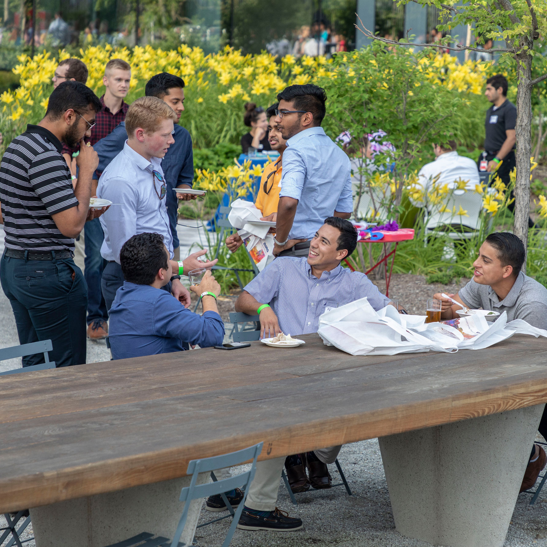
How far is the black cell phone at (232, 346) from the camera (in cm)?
673.4
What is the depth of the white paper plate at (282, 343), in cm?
676.2
